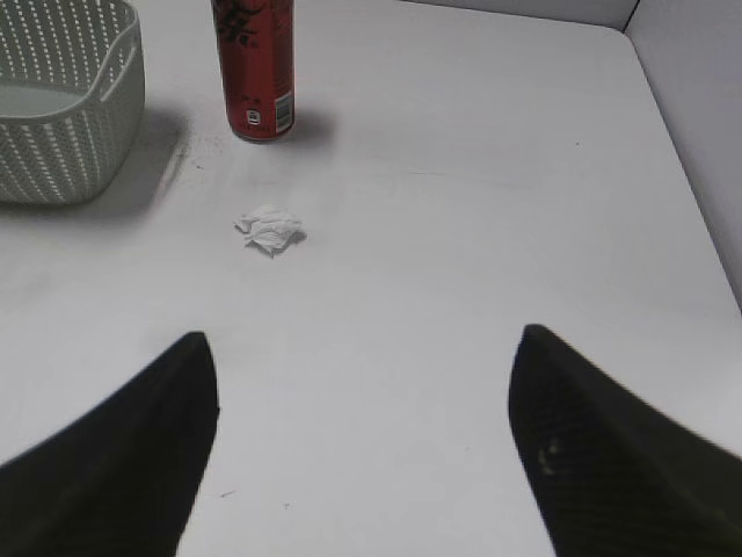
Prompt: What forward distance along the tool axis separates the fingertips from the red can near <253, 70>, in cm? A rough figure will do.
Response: The forward distance from the fingertips along the gripper's axis to the red can near <253, 70> is 33cm.

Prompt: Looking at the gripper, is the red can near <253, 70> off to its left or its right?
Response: For alignment with the red can near <253, 70>, the direction of travel is left.

